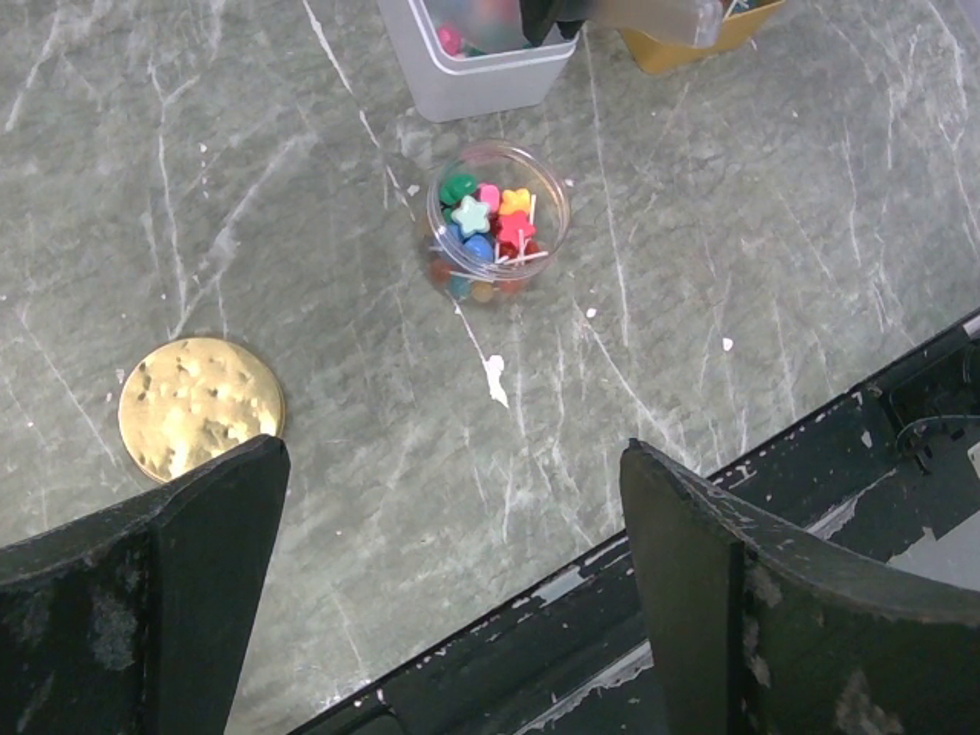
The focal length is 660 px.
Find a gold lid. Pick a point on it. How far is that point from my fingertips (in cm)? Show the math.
Where the fingertips would meet: pixel (450, 449), depth ≈ 14.9 cm
Gold lid: pixel (201, 405), depth ≈ 35.3 cm
Forward = object depth − fingertip depth = 35.3 − 14.9 = 20.4 cm
Right of the fingertips ≈ -14.2 cm
Down from the fingertips ≈ 0.0 cm
Straight-line distance = √(forward² + right² + down²) = √(20.4² + (-14.2)² + 0.0²) = 24.9 cm
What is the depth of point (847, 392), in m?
0.493
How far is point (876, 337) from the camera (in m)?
0.511
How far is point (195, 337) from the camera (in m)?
0.371
